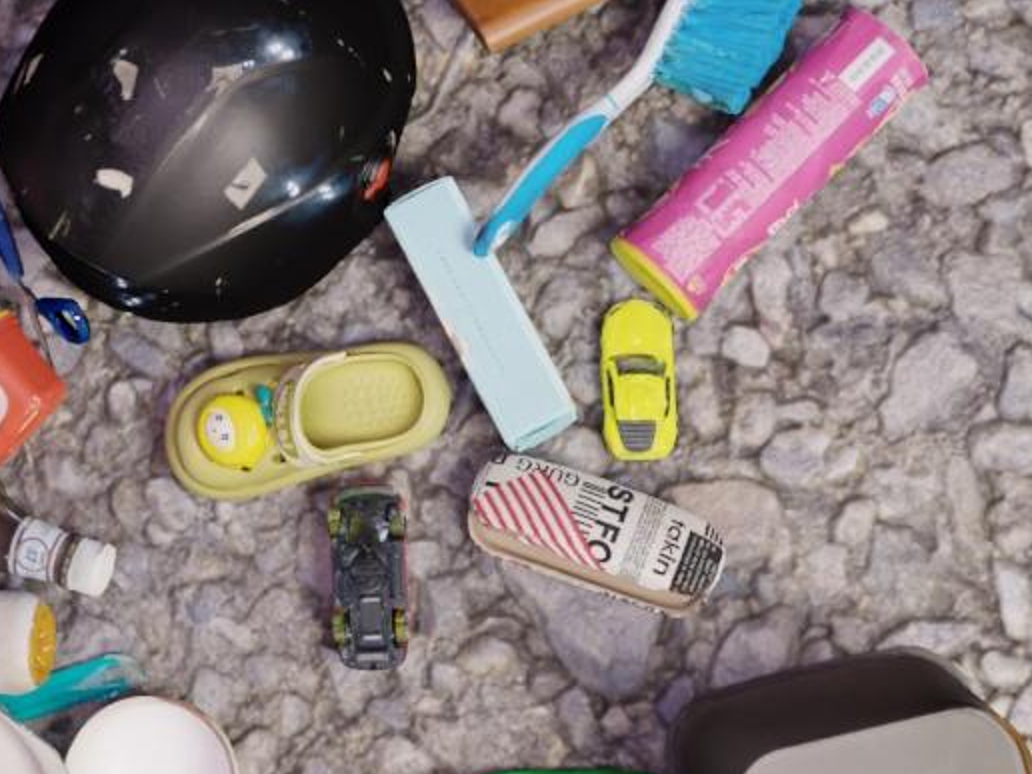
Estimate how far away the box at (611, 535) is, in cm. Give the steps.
Opposite edges: (470, 492), (720, 575)
Real size across the line of sight ≈ 16.8 cm
Apparent size = √((720 - 470)² + (575 - 492)²) = 263 px
Focal length ≈ 1840 px
Depth = focal length · real size / apparent size = 1840 · 16.8 / 263 = 117.5 cm
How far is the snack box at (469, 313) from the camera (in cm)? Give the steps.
Opposite edges: (411, 191), (548, 440)
Real size across the line of sight ≈ 18.2 cm
Apparent size = √((548 - 411)² + (440 - 191)²) = 284 px
Depth = focal length · real size / apparent size = 1840 · 18.2 / 284 = 117.9 cm
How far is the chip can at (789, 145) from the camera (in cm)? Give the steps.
Opposite edges: (645, 289), (897, 37)
Real size across the line of sight ≈ 22.4 cm
Apparent size = √((897 - 645)² + (289 - 37)²) = 356 px
Depth = focal length · real size / apparent size = 1840 · 22.4 / 356 = 115.8 cm
